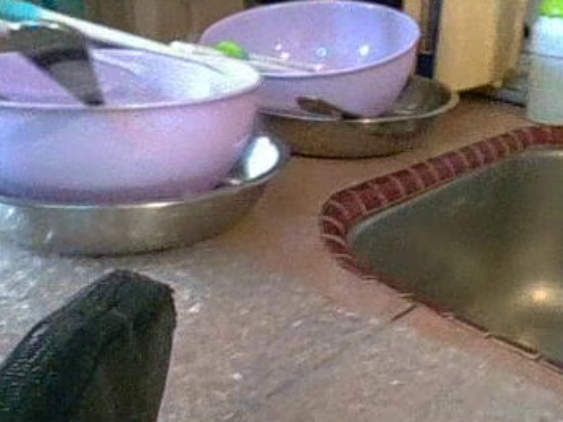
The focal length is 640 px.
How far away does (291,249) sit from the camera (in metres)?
0.293

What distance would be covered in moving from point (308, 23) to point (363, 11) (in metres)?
0.042

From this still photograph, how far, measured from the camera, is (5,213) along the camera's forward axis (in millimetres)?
272

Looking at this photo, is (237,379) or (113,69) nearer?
(237,379)

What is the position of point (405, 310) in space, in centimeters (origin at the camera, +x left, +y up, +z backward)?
(-5.0, -3.9, -24.8)

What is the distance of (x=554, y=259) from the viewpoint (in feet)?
1.678

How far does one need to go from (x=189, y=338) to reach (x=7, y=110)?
0.112 m

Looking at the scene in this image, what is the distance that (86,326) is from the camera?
0.251 ft

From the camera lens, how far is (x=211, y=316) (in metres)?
0.242

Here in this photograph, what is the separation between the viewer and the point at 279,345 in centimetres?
22.4

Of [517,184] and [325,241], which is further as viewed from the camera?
[517,184]

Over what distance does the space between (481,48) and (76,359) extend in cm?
50.5

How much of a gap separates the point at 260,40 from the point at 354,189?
0.528ft

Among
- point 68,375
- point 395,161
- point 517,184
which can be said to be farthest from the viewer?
point 517,184

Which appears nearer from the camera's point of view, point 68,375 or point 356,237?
point 68,375

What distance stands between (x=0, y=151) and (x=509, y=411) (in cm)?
21.3

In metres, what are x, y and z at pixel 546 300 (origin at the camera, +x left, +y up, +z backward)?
(-0.224, -0.075, -0.515)

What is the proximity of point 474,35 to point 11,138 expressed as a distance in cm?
37.6

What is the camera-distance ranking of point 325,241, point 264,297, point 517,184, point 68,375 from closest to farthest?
point 68,375 < point 264,297 < point 325,241 < point 517,184

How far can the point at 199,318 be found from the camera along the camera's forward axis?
0.791ft

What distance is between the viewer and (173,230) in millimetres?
271

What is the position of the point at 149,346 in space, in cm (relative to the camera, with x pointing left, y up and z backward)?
(1.8, -1.9, -8.8)

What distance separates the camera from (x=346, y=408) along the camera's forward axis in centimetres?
19.3
